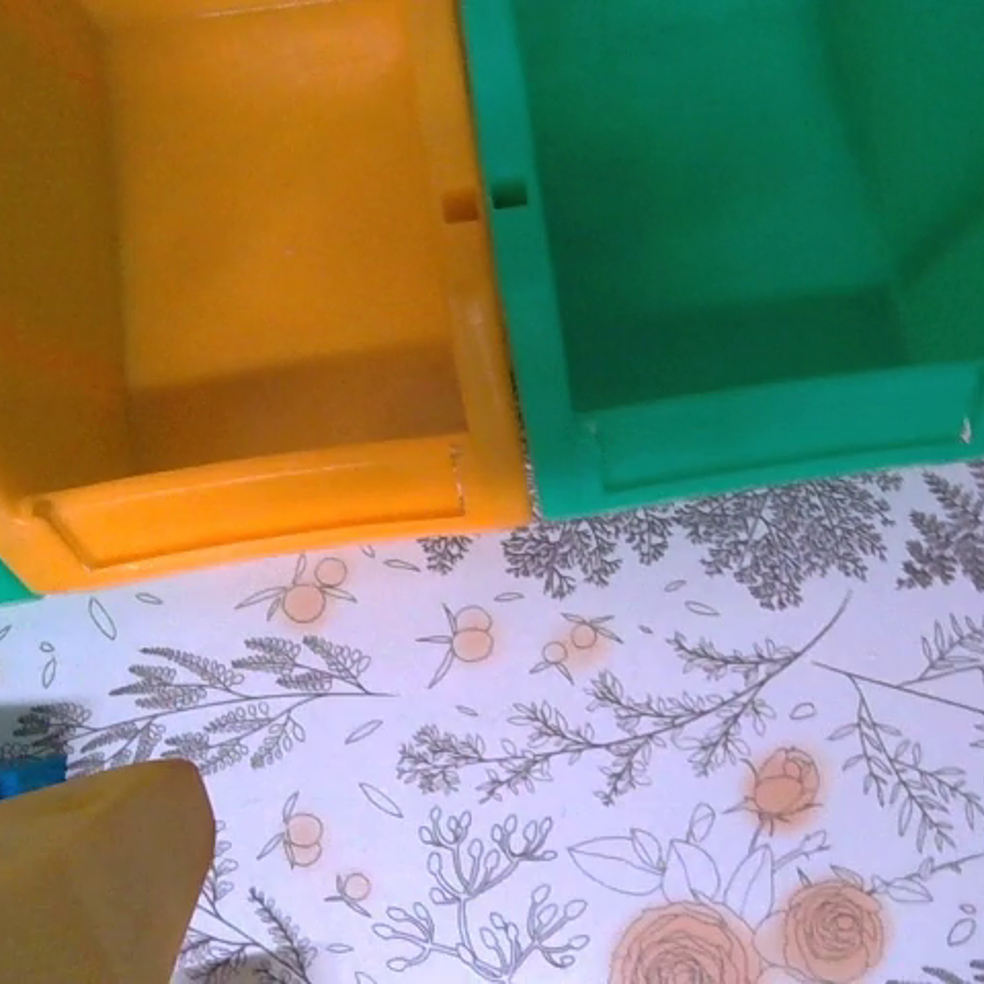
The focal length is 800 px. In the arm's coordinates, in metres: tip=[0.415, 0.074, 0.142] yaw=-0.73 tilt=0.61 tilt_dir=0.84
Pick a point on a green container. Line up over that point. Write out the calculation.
Green container: at (800, 230)
Spot straight below the gripper: (604, 701)
Gap right in the picture ≈ 0.059 m
Gap up in the picture ≈ 0.132 m
Picture right, in the arm's axes = (cos(yaw), sin(yaw)) = (cos(-0.73), sin(-0.73)) = (0.745, -0.667)
Picture up, in the arm's axes = (-sin(yaw), cos(yaw)) = (0.667, 0.745)
Move = gap right * picture right + gap up * picture up = 0.059 * (0.745, -0.667) + 0.132 * (0.667, 0.745) = (0.132, 0.059) m
Target = tip + move = (0.415, 0.074) + (0.132, 0.059) = (0.547, 0.133) m
Distance to move = sqrt(0.132^2 + 0.059^2) = 0.145 m
Lined up to begin with (within 0.02 m)? 0.145 >= 0.02, so no
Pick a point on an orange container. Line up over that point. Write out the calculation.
Orange container: at (220, 347)
Spot straight below the gripper: (604, 701)
Gap right in the picture ≈ -0.106 m
Gap up in the picture ≈ 0.099 m
Picture right, in the arm's axes = (cos(yaw), sin(yaw)) = (cos(-0.73), sin(-0.73)) = (0.745, -0.667)
Picture up, in the arm's axes = (-sin(yaw), cos(yaw)) = (0.667, 0.745)
Move = gap right * picture right + gap up * picture up = -0.106 * (0.745, -0.667) + 0.099 * (0.667, 0.745) = (-0.013, 0.144) m
Target = tip + move = (0.415, 0.074) + (-0.013, 0.144) = (0.402, 0.218) m
Distance to move = sqrt((-0.013)^2 + 0.144^2) = 0.145 m
Lined up to begin with (within 0.02 m)? 0.145 >= 0.02, so no
